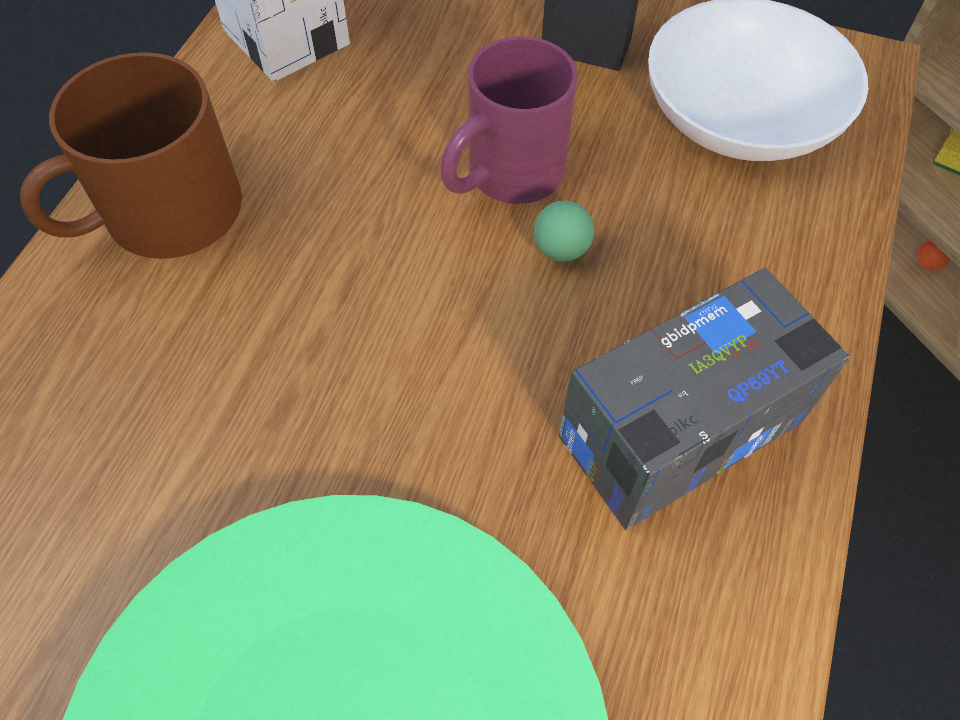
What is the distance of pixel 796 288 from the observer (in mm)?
555

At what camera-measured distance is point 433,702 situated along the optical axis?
16.68 inches

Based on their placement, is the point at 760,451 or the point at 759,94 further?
the point at 759,94

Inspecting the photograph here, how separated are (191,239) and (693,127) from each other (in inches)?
13.15

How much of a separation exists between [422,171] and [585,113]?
130 mm

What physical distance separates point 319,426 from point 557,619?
0.176 metres

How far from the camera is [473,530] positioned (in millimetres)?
447

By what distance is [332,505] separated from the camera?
454 mm

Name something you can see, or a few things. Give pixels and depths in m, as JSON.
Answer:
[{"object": "bowl", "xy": [756, 78], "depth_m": 0.646}, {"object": "mug", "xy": [515, 137], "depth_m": 0.536}]

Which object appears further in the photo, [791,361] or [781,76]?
[781,76]

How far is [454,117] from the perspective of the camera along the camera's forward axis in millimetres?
630

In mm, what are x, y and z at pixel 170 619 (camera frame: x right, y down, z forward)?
(-153, 129, 430)

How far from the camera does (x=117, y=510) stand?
18.78 inches

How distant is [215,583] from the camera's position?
0.440 meters

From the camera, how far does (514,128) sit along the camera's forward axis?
53.0 centimetres

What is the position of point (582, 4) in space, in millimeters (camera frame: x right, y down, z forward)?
(73, -252, 617)

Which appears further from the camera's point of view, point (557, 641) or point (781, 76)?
point (781, 76)

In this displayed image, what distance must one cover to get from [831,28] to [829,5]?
1638 mm
